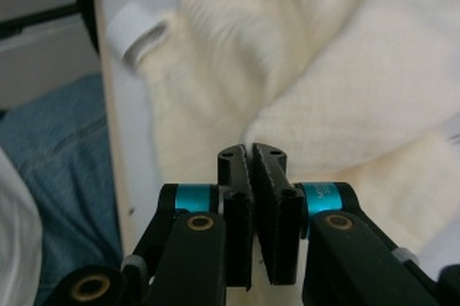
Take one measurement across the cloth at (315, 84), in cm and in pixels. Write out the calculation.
Physical size ≈ 16.8 cm
Edges: (163, 42), (446, 120)
Size in pixels = √((446 − 163)² + (120 − 42)²) = 294 px
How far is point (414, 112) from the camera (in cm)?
13.8
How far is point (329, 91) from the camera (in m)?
0.129
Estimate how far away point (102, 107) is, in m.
0.286
